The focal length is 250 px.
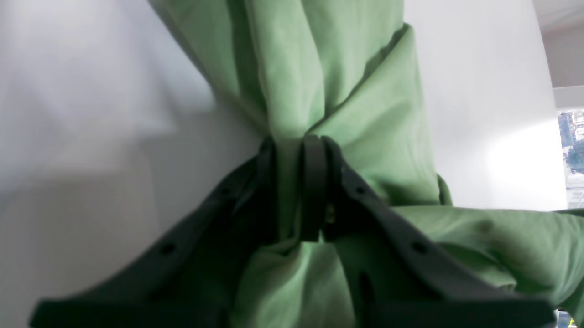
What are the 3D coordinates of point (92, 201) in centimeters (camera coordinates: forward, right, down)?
(8.3, -6.9, 1.2)

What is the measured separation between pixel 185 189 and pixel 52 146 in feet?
0.14

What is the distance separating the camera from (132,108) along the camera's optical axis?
9.2 cm

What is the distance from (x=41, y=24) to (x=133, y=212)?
0.07 m

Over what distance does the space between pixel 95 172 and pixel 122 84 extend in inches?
1.32

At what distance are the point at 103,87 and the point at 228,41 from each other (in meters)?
0.05

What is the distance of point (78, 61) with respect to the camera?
8.4cm

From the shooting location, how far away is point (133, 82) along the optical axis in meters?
0.09

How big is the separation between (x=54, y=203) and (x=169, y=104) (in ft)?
0.16

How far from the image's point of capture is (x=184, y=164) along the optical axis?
10.0cm

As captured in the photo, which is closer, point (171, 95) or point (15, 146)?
point (15, 146)

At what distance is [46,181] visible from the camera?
3.04 inches

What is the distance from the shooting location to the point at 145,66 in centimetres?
9.6

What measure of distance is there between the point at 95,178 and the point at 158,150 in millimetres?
22

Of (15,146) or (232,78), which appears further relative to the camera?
(232,78)

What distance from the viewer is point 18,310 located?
70 mm

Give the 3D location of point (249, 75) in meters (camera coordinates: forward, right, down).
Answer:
(0.110, -0.021, -0.040)

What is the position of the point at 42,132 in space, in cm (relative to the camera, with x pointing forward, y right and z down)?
(7.8, -8.1, -1.1)

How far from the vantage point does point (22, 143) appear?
7.5 centimetres

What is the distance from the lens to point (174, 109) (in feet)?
0.33

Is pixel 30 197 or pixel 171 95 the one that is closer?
pixel 30 197
